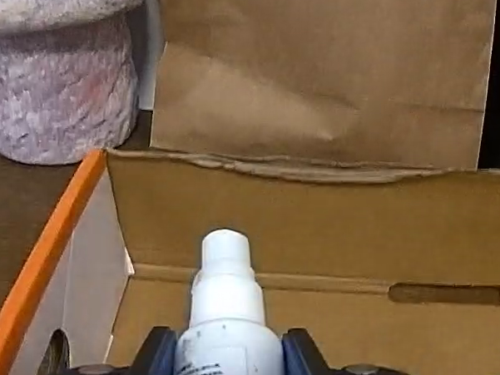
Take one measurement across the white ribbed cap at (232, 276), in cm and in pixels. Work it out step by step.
Physical size ≈ 1.5 cm
Opposite edges: (194, 277), (254, 276)
Size in pixels = sqrt((254 - 194)^2 + (277 - 276)^2) = 60 px
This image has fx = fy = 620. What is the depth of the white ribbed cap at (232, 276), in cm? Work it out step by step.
Distance = focal length * physical size / size in pixels = 620 * 1.5 / 60 = 15.5 cm
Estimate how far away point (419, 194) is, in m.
0.257
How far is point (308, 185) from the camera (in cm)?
25.9
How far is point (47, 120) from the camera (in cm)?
36.2
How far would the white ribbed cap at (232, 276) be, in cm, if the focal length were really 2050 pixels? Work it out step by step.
Distance = focal length * physical size / size in pixels = 2050 * 1.5 / 60 = 51.2 cm
